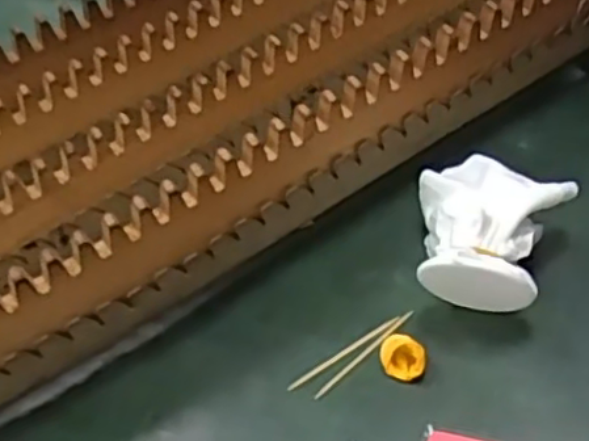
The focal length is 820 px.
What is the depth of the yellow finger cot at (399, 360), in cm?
37.3
